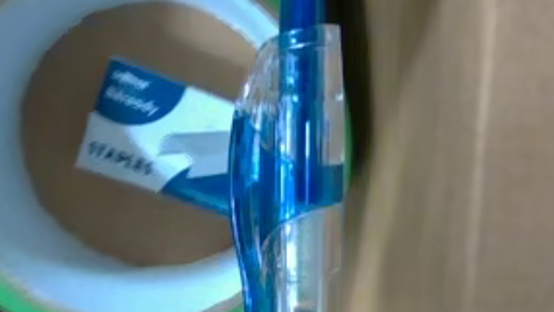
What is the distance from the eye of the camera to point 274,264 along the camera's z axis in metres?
0.083

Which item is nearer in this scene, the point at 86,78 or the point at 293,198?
the point at 293,198

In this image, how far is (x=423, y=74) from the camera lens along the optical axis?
0.113m

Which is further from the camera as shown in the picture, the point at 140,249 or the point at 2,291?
the point at 140,249

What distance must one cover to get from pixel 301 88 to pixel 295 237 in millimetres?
19

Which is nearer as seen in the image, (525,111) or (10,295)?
(525,111)

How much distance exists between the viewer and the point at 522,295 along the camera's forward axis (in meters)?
0.094

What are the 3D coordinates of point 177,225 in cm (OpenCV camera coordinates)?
(-2.8, 2.0, 17.6)

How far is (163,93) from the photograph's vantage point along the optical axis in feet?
0.548

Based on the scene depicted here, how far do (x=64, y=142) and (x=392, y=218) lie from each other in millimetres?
93

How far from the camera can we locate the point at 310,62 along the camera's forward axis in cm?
8.3

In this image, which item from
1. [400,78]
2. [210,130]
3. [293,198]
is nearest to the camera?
[293,198]

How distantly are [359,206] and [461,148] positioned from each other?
61mm

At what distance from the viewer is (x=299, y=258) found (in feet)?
0.268

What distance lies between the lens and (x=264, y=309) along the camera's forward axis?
85mm

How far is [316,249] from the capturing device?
3.23 inches

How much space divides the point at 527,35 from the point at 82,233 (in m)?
0.128

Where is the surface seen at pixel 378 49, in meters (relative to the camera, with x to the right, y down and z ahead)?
(0.023, -0.024, 0.140)

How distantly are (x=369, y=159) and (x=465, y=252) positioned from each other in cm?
5.6

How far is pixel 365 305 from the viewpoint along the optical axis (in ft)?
0.478

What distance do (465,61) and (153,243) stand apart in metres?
0.110

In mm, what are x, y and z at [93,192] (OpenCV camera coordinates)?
(-49, 10, 173)

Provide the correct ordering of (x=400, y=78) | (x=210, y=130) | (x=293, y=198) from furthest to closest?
(x=210, y=130)
(x=400, y=78)
(x=293, y=198)
